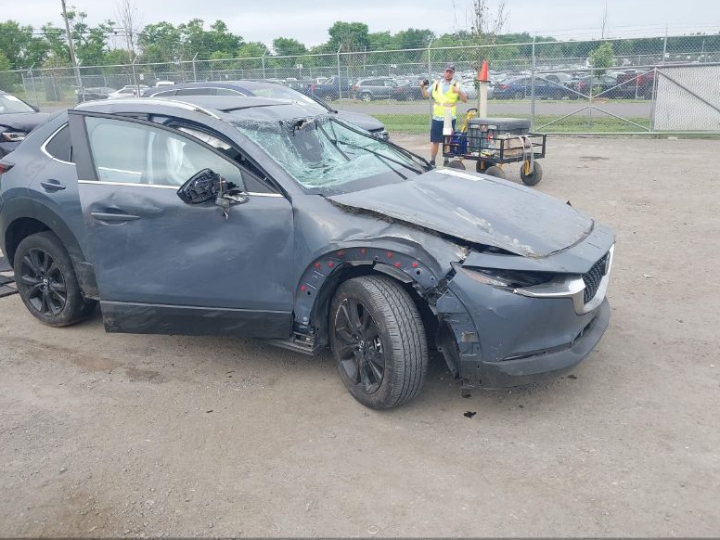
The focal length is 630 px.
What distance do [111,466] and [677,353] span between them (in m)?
3.68

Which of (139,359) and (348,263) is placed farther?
(139,359)

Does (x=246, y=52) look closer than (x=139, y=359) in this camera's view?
No

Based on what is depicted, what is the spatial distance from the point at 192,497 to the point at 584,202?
7226 millimetres

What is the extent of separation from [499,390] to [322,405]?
1085mm

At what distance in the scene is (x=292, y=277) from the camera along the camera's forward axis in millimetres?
3863

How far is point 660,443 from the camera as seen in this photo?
11.1 ft

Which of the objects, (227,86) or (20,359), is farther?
(227,86)

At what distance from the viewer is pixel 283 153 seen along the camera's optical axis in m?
4.16

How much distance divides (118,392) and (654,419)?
3298mm

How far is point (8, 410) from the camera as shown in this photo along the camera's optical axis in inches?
156

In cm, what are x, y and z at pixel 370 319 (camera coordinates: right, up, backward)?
(6, -29, -368)

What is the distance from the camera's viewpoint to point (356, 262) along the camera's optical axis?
3.65 m

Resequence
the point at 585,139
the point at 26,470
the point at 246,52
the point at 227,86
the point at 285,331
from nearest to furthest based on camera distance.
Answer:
1. the point at 26,470
2. the point at 285,331
3. the point at 227,86
4. the point at 585,139
5. the point at 246,52

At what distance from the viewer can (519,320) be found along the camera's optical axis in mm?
3335

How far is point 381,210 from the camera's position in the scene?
3655 mm

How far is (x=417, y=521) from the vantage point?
2.87m

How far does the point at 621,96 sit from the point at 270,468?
16.5 metres

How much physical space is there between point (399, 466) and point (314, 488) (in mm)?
458

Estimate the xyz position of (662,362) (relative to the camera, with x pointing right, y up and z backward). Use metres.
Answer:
(2.03, -0.62, -4.27)

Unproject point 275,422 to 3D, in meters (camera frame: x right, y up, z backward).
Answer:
(-0.50, -0.89, -3.72)

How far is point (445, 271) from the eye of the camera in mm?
3390

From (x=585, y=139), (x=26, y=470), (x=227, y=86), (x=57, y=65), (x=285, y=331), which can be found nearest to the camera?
(x=26, y=470)
